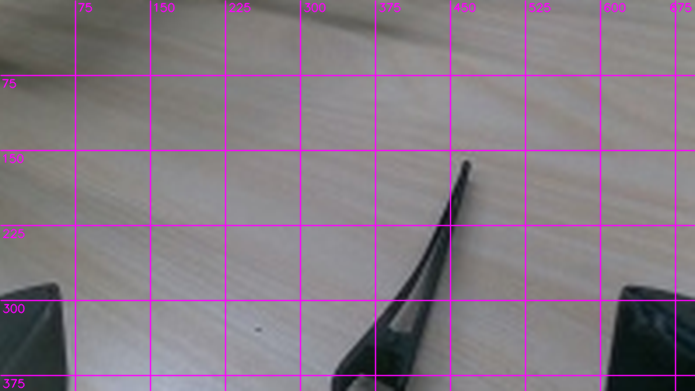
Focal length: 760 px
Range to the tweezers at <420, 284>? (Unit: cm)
Roughly 18.7 centimeters from the viewpoint.
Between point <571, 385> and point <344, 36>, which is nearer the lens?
point <571, 385>
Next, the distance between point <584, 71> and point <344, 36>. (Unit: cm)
Roughly 8.0 centimeters in a straight line.
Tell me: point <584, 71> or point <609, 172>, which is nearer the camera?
Point <609, 172>, I think.
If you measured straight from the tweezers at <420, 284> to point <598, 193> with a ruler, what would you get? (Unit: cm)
That's roughly 5.3 centimeters.
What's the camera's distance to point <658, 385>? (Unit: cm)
Point <658, 385> sits about 8.8 centimeters away.
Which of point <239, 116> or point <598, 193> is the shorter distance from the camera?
I'd say point <598, 193>.
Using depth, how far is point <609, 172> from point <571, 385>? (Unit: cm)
approx 6.8 centimeters
